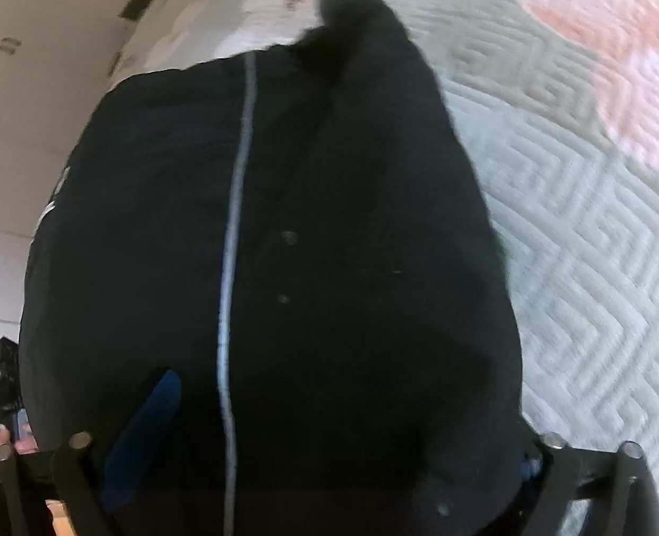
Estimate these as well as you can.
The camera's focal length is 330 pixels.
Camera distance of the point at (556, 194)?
0.098 m
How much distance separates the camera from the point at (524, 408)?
0.094 m
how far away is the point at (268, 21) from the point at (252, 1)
0.097 m
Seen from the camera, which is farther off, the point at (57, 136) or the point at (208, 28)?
The point at (57, 136)
